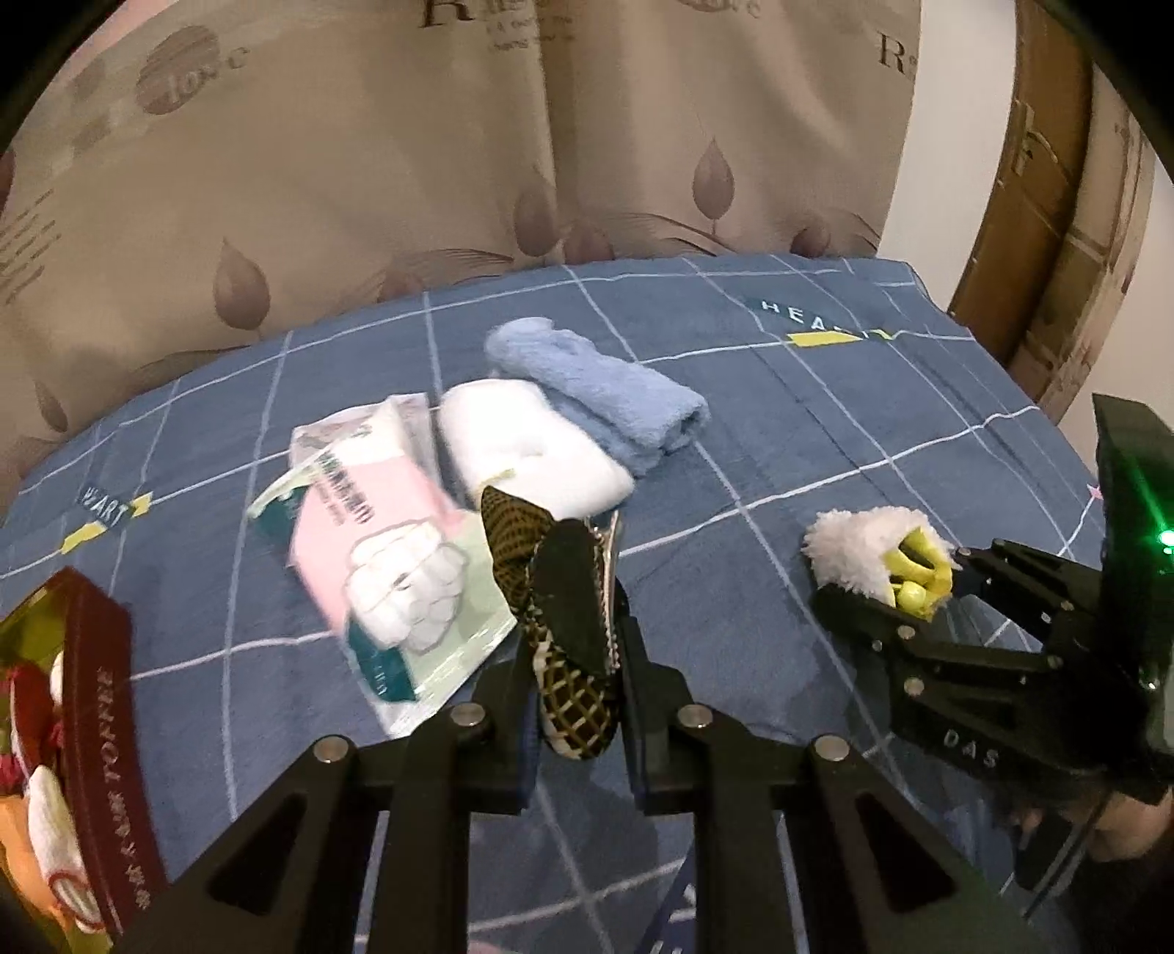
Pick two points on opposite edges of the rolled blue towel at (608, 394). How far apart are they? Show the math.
True size ≈ 11.1 cm
Edge pixels: (507, 322), (683, 447)
Size in the image = √((683 - 507)² + (447 - 322)²) = 216 px
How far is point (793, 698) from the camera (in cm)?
15.0
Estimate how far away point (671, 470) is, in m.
0.22
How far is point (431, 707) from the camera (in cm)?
14.3
